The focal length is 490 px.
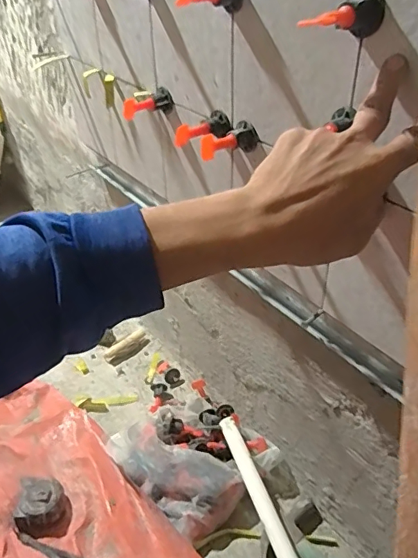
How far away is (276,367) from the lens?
673 mm

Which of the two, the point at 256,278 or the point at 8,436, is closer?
the point at 256,278

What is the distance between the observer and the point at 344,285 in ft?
1.57

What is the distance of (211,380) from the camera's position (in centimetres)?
88.0

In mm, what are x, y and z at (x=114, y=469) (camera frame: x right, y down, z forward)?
(-153, 307, 798)

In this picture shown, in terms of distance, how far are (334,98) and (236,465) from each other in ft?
1.84

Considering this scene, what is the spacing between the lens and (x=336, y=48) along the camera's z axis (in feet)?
1.26

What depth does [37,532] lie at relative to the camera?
2.358ft

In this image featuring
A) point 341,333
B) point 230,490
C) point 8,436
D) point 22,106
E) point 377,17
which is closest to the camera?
point 377,17

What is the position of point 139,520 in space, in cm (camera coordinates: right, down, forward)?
(-10.4, 35.9, 73.5)

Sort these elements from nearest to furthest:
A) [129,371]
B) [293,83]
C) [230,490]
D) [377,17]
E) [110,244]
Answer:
1. [110,244]
2. [377,17]
3. [293,83]
4. [230,490]
5. [129,371]

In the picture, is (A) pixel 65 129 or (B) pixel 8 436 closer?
(B) pixel 8 436

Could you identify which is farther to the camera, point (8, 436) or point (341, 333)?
point (8, 436)

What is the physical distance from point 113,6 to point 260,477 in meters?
0.68

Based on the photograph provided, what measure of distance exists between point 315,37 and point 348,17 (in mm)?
60

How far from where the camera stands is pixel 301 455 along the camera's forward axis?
712 mm

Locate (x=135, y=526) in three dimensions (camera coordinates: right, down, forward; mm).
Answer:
(-109, 365, 729)

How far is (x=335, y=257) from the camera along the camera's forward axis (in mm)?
321

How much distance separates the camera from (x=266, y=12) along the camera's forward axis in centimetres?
41.5

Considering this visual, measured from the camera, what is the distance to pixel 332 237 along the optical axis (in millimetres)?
304

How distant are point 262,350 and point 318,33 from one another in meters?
0.41

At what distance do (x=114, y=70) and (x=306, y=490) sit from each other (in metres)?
0.67

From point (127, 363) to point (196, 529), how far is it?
375 mm
